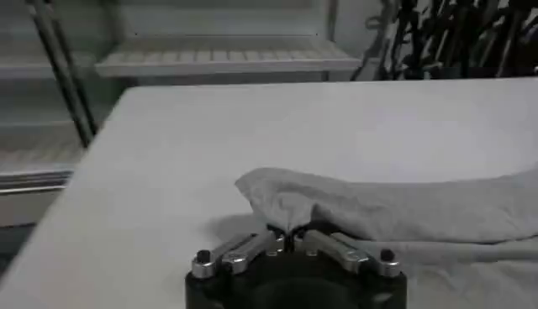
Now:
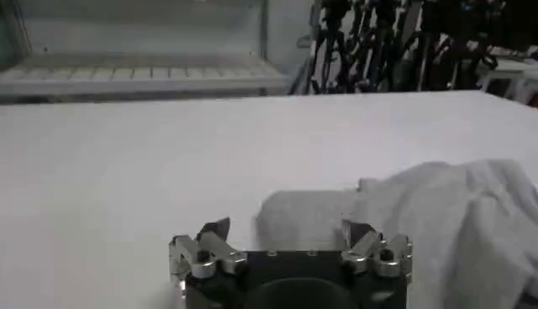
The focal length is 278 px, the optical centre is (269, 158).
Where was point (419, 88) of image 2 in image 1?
[500, 73]
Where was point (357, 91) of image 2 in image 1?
[427, 75]
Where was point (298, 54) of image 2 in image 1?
[366, 35]
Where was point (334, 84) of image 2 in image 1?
[404, 67]
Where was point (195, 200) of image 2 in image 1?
[312, 175]
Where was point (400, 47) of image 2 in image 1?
[480, 26]
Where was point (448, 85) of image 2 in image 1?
[535, 69]
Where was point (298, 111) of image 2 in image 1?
[383, 97]
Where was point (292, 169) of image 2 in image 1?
[390, 152]
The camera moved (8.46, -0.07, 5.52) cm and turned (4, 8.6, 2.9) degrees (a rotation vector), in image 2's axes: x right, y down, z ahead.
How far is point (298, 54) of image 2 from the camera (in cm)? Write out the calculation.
In image 1: (366, 35)
Lens distortion: small
Corrected for the turn = (366, 35) rotated by (-4, -8.6, -2.9) degrees = (314, 58)
Parallax in x = 314 - 298 = 16 px
Pixels from centre = 314 - 269 = 45 px
Depth = (focal length · move right - pixels from centre · move ahead) / parallax = (278 · 8.46 - 45 · 5.52) / 16 = (2351.88 - 248.4) / 16 = 2103.48 / 16 = 131.5 cm
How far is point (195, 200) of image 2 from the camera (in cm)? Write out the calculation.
In image 1: (312, 175)
Lens distortion: small
Corrected for the turn = (312, 175) rotated by (-4, -8.6, -2.9) degrees = (271, 193)
Parallax in x = 271 - 195 = 76 px
Pixels from centre = 271 - 269 = 2 px
Depth = (focal length · move right - pixels from centre · move ahead) / parallax = (278 · 8.46 - 2 · 5.52) / 76 = (2351.88 - 11.04) / 76 = 2340.84 / 76 = 30.8 cm
